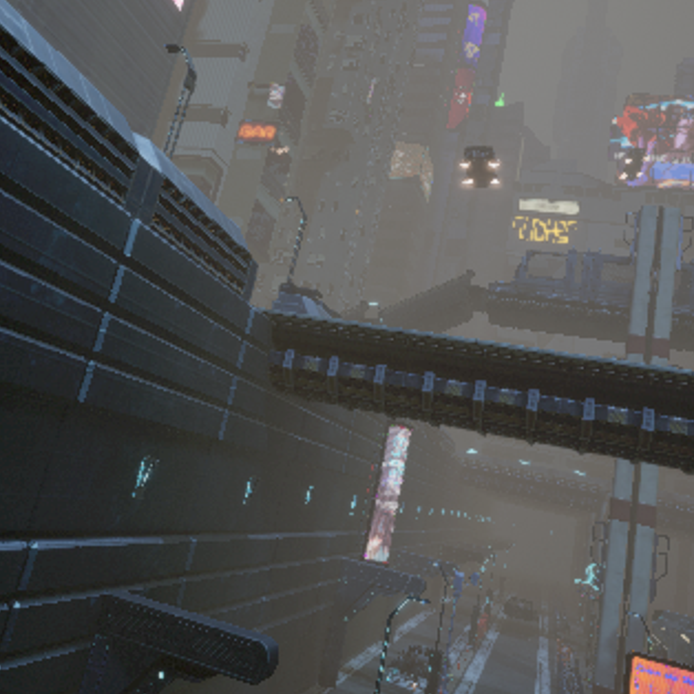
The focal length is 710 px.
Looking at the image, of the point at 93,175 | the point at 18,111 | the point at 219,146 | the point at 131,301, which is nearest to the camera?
the point at 18,111

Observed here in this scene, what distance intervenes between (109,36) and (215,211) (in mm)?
14939

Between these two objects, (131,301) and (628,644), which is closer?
(131,301)

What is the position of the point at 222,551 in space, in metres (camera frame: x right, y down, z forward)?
(-3.36, 5.33, 19.54)

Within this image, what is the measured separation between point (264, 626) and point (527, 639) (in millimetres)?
36560

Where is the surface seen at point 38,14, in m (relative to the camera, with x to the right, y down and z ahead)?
(-11.06, -11.97, 23.95)

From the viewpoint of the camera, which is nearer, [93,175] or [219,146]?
[93,175]

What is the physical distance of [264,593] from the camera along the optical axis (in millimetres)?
23366

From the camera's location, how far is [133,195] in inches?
542

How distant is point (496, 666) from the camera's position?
139 ft

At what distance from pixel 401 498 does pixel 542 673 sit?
1283cm

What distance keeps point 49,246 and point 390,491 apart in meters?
31.1

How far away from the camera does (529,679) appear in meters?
41.0

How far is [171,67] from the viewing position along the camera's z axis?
31.9 metres

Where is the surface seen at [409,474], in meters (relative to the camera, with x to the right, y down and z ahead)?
(3.73, 7.37, 43.70)

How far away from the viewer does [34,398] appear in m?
11.9

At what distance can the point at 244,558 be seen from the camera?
21.1 m

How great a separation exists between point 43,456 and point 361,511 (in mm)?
23546

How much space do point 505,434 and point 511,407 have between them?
4.68ft

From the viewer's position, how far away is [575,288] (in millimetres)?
43034

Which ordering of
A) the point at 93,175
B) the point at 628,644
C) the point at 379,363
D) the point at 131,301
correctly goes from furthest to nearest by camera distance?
the point at 628,644
the point at 379,363
the point at 131,301
the point at 93,175

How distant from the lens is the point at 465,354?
20.3 m

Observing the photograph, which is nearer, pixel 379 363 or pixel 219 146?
pixel 379 363
